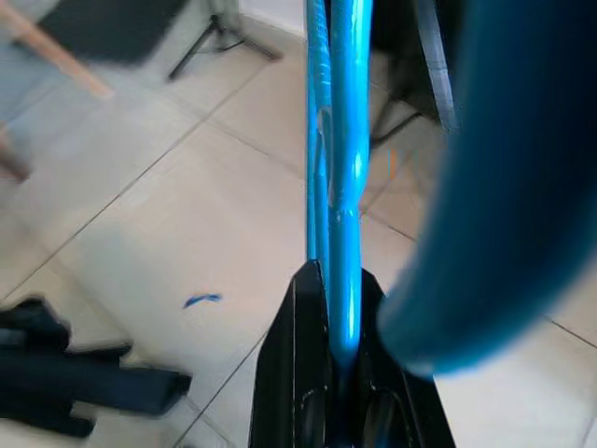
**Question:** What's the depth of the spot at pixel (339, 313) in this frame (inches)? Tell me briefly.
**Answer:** The depth of the spot at pixel (339, 313) is 2.7 inches.

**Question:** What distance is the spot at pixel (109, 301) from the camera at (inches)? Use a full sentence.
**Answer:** The spot at pixel (109, 301) lies at roughly 35.4 inches from the camera.

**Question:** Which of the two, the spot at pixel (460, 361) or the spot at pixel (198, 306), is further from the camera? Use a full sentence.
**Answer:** For the spot at pixel (460, 361) versus the spot at pixel (198, 306), the deeper object is the spot at pixel (198, 306).

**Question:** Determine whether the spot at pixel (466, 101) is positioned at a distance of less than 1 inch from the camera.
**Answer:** no

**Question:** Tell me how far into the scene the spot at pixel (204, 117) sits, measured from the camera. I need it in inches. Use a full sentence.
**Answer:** Measured from the camera, the spot at pixel (204, 117) is 45.1 inches away.

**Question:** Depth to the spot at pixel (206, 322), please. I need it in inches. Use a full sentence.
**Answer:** The spot at pixel (206, 322) appears at a camera distance of 33.7 inches.

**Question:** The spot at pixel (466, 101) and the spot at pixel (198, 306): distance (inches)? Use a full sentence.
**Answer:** A straight line from the spot at pixel (466, 101) to the spot at pixel (198, 306) would be 34.7 inches long.

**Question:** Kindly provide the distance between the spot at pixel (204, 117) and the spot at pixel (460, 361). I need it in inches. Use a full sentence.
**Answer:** In the real scene, the spot at pixel (204, 117) and the spot at pixel (460, 361) are separated by 46.0 inches, point to point.

